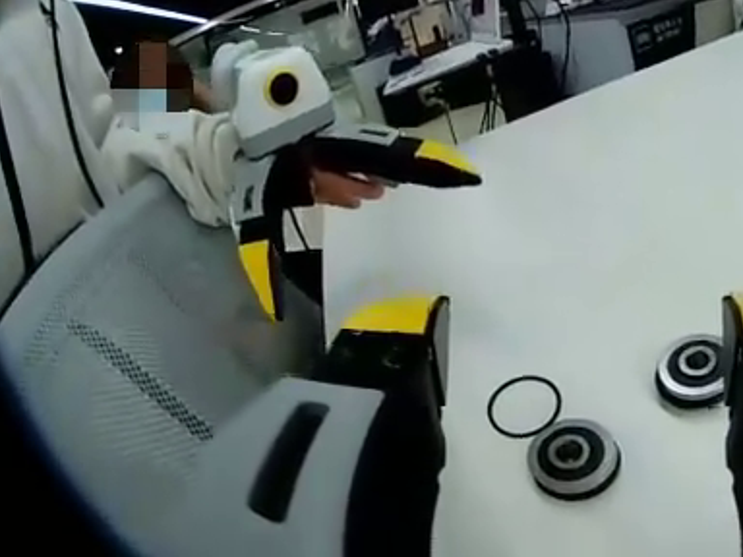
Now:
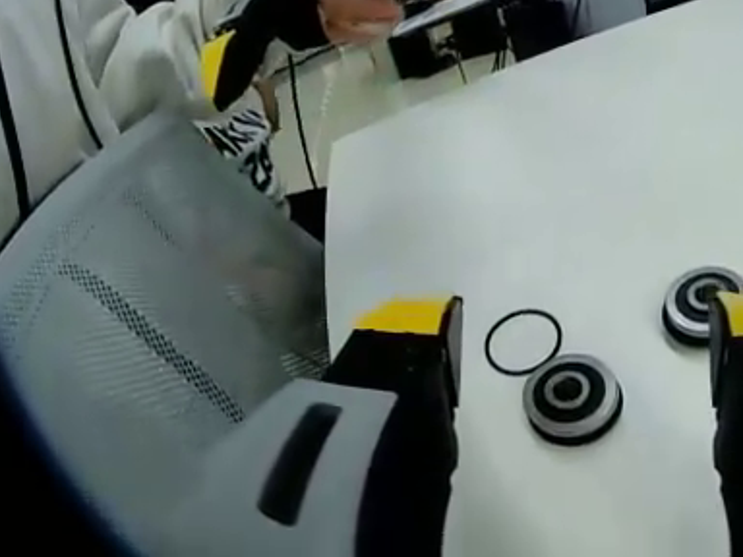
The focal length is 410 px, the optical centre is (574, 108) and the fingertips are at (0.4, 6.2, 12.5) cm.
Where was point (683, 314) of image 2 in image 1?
[676, 380]
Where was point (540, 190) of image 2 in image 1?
[536, 258]
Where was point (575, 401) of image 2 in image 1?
[577, 462]
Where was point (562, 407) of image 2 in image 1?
[564, 467]
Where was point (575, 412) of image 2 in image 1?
[577, 472]
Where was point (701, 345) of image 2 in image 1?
[694, 406]
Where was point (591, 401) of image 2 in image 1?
[591, 461]
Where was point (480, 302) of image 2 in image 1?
[482, 368]
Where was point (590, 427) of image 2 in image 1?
[591, 484]
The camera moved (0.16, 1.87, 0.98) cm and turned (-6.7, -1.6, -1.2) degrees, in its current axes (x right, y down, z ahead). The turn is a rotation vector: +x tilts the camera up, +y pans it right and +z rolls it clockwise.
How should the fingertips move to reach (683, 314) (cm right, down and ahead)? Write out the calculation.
Same point in image 1: (676, 380)
Lens distortion: too large to triangulate
Depth ≈ 16.8 cm
Right of the camera ≈ 5.1 cm
Down from the camera ≈ 9.6 cm
Offset = (right, down, depth) - fingertips = (5.1, 9.6, 16.8) - (0.4, 6.2, 12.5) = (4.7, 3.4, 4.3) cm
Between the fingers? no
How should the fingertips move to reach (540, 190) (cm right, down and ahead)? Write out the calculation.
Same point in image 1: (536, 258)
Lens distortion: too large to triangulate
Depth ≈ 32.1 cm
Right of the camera ≈ -2.7 cm
Down from the camera ≈ 6.6 cm
Offset = (right, down, depth) - fingertips = (-2.7, 6.6, 32.1) - (0.4, 6.2, 12.5) = (-3.1, 0.4, 19.6) cm
Between the fingers? no
